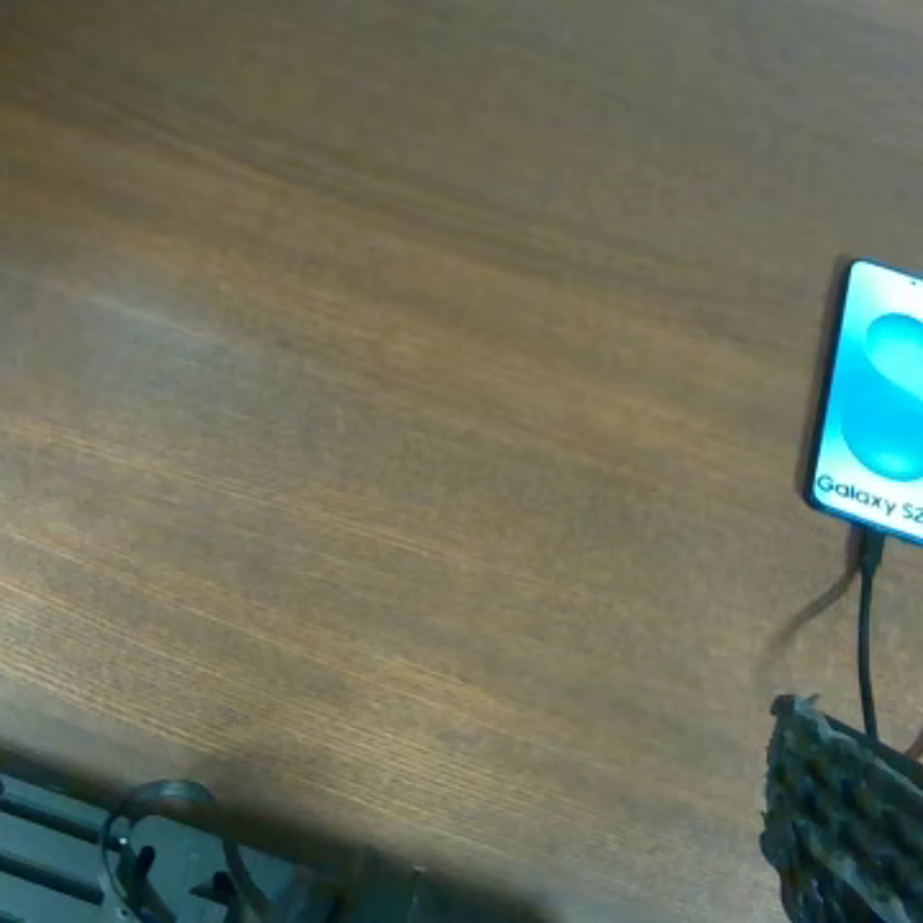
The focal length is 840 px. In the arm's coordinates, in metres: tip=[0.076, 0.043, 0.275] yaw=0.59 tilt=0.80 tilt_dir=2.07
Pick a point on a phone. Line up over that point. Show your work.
Phone: at (888, 437)
Where the gripper would land: (316, 757)
Gap right in the picture ≈ 0.293 m
Gap up in the picture ≈ 0.161 m
Picture right, in the arm's axes = (cos(yaw), sin(yaw)) = (cos(0.59), sin(0.59)) = (0.831, 0.556)
Picture up, in the arm's axes = (-sin(yaw), cos(yaw)) = (-0.556, 0.831)
Move = gap right · picture right + gap up · picture up = 0.293 · (0.831, 0.556) + 0.161 · (-0.556, 0.831) = (0.154, 0.297) m
New position = tip + move = (0.076, 0.043) + (0.154, 0.297) = (0.230, 0.340) m
Distance to move = √(0.154² + 0.297²) = 0.335 m
Lined up to begin with (within 0.02 m)? 0.335 ≥ 0.02, so no
